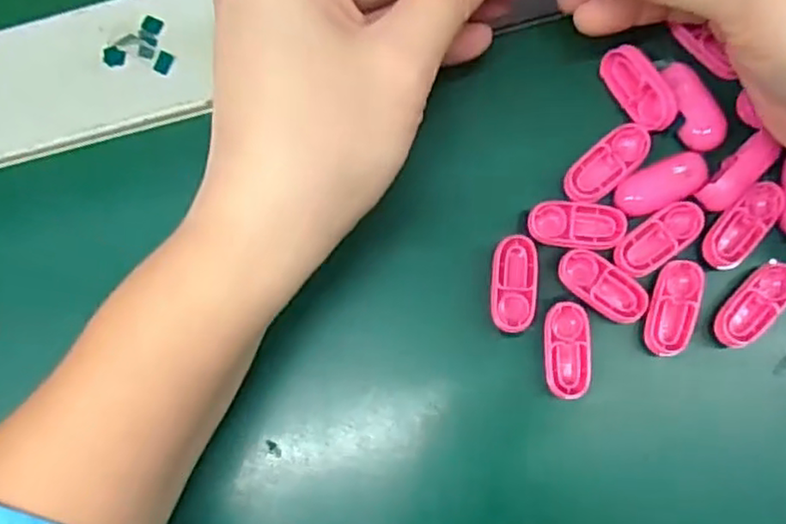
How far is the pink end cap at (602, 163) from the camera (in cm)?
23.9
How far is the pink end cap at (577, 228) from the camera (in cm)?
23.7
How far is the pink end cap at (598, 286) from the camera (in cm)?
23.7
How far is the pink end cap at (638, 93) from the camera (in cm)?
23.4
